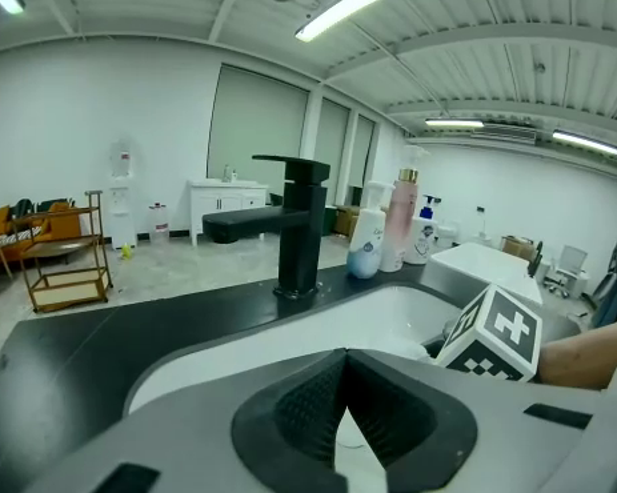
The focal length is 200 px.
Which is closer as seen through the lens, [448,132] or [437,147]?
[448,132]

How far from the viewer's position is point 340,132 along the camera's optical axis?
12.912 ft

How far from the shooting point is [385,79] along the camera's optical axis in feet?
9.040

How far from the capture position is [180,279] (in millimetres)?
1758

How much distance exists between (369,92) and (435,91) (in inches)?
51.52

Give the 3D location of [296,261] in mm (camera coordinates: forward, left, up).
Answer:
(265, 16, -20)

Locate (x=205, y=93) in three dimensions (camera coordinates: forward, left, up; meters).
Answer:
(2.413, 1.524, 2.140)

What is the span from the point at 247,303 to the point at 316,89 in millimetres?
4165

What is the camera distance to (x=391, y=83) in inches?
112.03

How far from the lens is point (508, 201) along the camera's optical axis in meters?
3.117

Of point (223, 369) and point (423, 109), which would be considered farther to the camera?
point (423, 109)

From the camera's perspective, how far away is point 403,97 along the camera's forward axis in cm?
325.6

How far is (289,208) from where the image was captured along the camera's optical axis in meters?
0.242

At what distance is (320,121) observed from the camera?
361.2 centimetres

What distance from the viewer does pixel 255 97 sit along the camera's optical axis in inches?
112.96

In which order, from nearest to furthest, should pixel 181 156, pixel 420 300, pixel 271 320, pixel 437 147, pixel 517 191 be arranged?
pixel 271 320, pixel 420 300, pixel 181 156, pixel 517 191, pixel 437 147

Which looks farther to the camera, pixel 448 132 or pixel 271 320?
pixel 448 132

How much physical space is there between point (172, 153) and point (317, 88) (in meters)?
2.668

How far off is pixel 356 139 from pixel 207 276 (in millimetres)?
4111

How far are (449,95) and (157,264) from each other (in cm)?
495.0

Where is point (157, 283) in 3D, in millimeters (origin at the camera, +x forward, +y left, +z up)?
(1641, 1357, -312)

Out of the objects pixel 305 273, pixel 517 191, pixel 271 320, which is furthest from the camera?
pixel 517 191

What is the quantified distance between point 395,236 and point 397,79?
12.609ft
